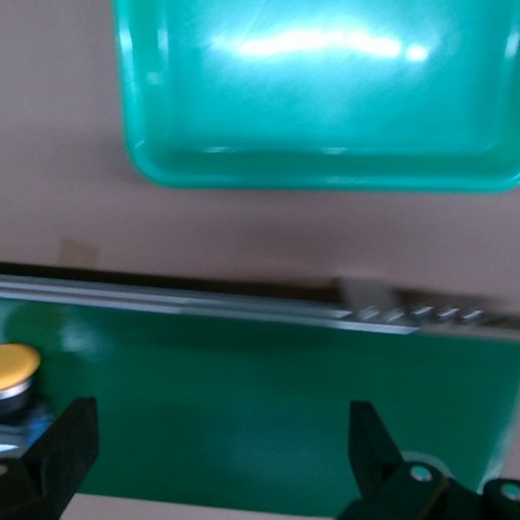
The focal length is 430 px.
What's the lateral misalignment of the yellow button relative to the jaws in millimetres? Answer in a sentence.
I need to move sideways to line up with the yellow button, and the move is 140 mm left.
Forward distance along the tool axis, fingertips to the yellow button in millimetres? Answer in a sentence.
The gripper's remaining advance to be level with the yellow button is 89 mm.
